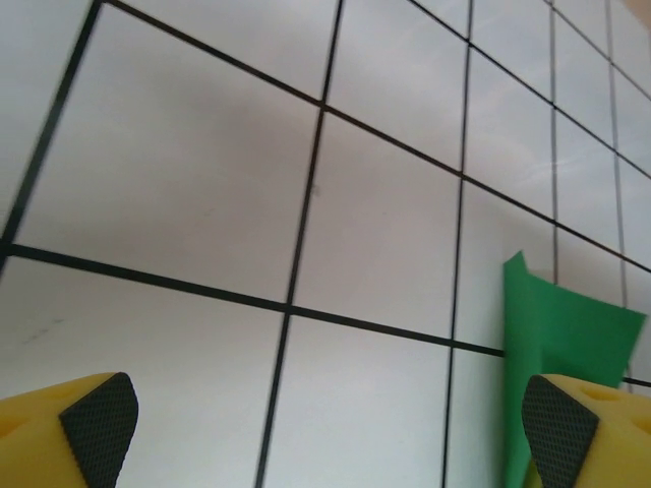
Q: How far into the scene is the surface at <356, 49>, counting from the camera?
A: 21.5cm.
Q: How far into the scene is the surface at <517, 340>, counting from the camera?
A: 23.5cm.
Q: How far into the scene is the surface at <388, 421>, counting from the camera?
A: 18.7cm.
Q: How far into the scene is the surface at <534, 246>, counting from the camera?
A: 27.2cm.
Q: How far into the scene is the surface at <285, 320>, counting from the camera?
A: 16.8cm.
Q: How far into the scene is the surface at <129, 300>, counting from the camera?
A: 13.9cm.
